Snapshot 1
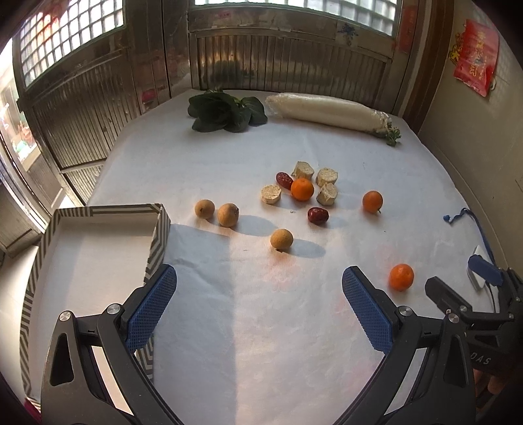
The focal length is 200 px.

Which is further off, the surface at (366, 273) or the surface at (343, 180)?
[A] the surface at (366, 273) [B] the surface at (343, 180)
[B]
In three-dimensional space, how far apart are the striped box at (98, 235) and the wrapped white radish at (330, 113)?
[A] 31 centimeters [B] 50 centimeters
[B]
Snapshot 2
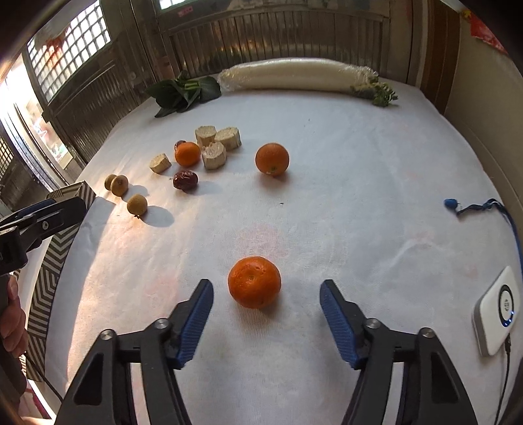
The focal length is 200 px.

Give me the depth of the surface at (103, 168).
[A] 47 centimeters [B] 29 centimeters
[B]
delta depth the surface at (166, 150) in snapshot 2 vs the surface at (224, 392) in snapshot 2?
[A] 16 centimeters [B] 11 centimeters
[A]
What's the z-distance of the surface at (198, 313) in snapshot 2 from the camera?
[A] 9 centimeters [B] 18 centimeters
[A]
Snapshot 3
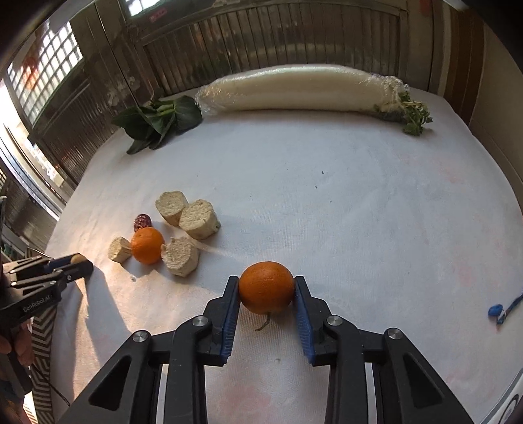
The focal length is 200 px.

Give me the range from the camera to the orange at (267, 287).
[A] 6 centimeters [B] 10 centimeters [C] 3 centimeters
[B]
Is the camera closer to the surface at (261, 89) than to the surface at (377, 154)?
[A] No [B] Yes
[A]
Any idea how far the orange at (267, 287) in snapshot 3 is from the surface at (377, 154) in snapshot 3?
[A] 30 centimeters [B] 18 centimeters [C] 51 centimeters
[B]
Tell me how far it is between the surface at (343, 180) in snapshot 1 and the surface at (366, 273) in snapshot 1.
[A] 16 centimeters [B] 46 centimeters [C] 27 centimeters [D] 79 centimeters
[A]
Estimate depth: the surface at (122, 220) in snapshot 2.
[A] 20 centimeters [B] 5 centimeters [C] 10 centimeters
[A]
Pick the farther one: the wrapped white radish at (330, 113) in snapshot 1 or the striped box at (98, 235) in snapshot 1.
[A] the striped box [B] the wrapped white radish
[B]
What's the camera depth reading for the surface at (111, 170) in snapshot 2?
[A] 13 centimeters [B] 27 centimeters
[B]
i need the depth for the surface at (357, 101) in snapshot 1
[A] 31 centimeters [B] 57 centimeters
[B]
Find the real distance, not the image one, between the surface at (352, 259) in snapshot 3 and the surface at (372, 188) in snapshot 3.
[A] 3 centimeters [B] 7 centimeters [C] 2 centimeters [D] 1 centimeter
[B]
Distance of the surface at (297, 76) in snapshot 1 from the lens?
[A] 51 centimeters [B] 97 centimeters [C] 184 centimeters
[A]
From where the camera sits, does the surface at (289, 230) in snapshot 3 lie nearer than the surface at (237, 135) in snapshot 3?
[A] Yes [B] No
[A]
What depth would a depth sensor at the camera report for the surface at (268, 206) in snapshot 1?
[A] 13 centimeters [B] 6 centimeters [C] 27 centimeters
[C]
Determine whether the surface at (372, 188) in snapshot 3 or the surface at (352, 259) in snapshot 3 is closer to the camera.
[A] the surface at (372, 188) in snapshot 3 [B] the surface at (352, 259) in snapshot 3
[B]
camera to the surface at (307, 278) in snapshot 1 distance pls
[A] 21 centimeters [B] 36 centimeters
[A]
